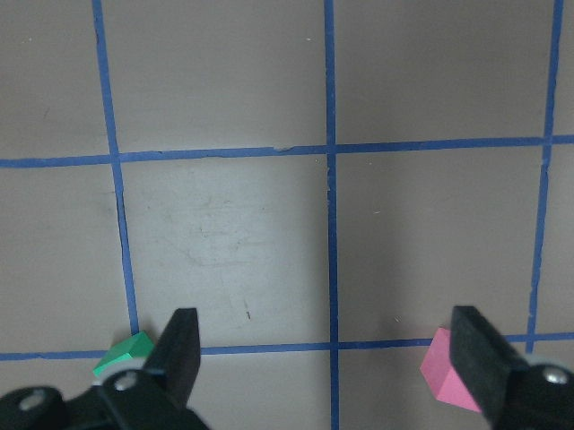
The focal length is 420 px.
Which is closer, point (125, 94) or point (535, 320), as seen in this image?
point (125, 94)

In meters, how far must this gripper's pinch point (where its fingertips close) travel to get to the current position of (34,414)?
0.097

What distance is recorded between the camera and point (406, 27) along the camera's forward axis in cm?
43.4

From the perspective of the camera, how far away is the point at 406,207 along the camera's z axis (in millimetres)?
472

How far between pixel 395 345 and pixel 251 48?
377 millimetres

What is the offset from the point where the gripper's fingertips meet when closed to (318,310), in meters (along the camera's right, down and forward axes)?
(0.018, 0.076, 0.337)

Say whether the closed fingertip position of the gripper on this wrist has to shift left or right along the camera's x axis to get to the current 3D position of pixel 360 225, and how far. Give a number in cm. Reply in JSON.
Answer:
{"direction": "right", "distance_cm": 6.3}

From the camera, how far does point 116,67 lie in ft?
1.440

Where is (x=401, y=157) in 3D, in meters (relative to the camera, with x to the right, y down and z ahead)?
(0.118, -0.062, 0.461)

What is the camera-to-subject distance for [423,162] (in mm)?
463

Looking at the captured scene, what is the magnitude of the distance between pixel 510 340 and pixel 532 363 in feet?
1.505

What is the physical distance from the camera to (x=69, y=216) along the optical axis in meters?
0.470

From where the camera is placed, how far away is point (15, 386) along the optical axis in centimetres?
51.2

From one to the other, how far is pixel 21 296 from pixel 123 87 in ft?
0.896

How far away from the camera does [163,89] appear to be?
0.444 m

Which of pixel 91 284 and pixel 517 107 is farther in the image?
pixel 91 284

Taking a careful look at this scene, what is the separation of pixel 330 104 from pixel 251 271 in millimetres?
208

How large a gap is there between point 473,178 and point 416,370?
24.1cm

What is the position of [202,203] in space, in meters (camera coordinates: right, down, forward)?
(-0.103, -0.011, 0.469)

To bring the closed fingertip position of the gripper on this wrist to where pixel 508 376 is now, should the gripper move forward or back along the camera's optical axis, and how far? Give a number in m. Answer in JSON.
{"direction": "back", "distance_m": 0.053}

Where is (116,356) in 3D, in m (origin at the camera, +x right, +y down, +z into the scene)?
(-0.198, 0.159, 0.466)

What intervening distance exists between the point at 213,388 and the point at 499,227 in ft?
1.281

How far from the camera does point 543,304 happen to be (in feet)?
1.630

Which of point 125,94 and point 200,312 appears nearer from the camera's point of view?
point 125,94

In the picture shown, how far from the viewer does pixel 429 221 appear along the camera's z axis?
476mm
